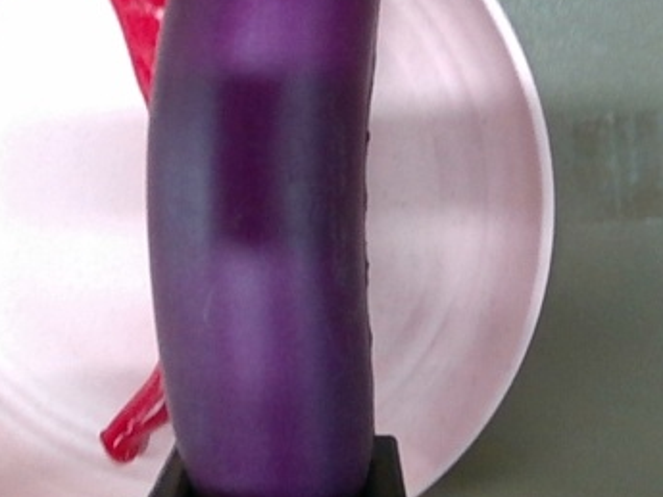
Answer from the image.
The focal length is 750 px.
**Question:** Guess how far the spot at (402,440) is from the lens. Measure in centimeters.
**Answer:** Roughly 20cm

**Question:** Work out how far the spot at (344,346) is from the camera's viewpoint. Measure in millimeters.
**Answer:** Roughly 113mm

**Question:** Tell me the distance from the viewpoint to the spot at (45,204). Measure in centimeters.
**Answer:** Roughly 21cm

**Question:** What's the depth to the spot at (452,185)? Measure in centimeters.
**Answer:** Roughly 19cm

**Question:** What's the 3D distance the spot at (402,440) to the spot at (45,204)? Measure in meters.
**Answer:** Roughly 0.12m

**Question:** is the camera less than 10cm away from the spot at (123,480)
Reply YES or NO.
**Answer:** NO

